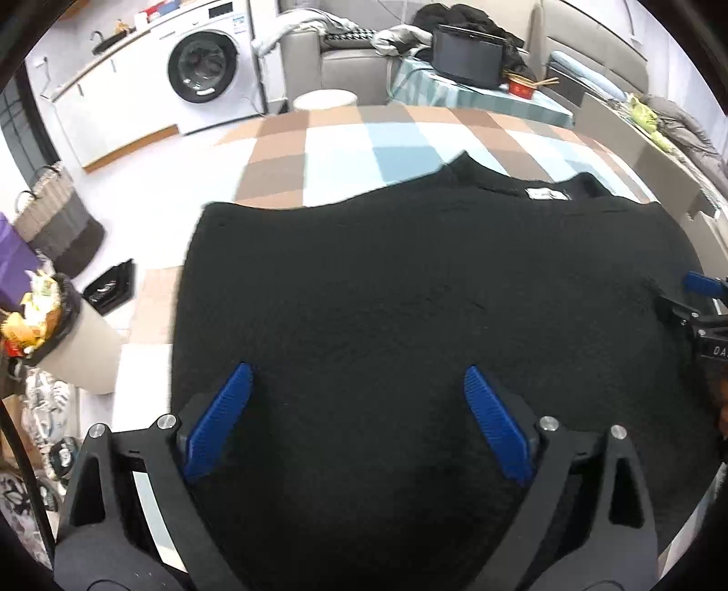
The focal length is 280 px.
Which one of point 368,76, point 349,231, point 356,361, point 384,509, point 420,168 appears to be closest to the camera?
point 384,509

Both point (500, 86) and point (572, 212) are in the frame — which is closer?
point (572, 212)

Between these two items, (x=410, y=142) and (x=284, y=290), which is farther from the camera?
(x=410, y=142)

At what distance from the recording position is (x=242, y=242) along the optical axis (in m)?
0.186

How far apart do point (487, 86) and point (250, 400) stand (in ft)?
3.880

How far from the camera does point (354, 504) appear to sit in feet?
0.324

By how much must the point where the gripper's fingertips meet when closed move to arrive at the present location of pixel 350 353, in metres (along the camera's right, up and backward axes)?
(-0.003, 0.000, -0.012)

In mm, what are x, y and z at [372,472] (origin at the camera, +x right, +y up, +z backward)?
(7, -85, -108)

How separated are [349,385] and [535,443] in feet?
0.297

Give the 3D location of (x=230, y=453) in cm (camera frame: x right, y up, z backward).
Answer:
(-6.1, -8.2, -10.9)

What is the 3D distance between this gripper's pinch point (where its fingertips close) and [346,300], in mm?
38

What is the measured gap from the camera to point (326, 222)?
0.197m

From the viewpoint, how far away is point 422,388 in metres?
0.130

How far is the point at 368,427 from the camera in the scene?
120 mm

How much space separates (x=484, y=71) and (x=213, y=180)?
1.037 meters

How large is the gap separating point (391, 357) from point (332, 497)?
7.7cm

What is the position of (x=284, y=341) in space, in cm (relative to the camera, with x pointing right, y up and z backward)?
(-3.8, -3.0, -14.5)

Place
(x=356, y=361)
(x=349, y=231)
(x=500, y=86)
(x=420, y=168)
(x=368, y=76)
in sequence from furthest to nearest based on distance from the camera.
(x=368, y=76)
(x=500, y=86)
(x=420, y=168)
(x=349, y=231)
(x=356, y=361)

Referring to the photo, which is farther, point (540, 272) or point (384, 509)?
point (540, 272)

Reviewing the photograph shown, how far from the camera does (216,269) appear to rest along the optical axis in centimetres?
17.2

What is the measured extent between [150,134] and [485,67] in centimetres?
251.9

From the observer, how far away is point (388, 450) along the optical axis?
11.3 cm

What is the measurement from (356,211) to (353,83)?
1.599 metres

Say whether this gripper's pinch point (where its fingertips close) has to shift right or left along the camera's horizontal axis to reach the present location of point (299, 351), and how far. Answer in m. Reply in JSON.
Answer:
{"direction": "left", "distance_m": 0.030}

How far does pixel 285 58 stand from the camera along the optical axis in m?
1.185

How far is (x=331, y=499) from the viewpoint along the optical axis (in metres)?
0.100

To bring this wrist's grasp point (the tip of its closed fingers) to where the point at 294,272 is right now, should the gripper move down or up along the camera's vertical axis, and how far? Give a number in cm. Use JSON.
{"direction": "up", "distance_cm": 4.3}
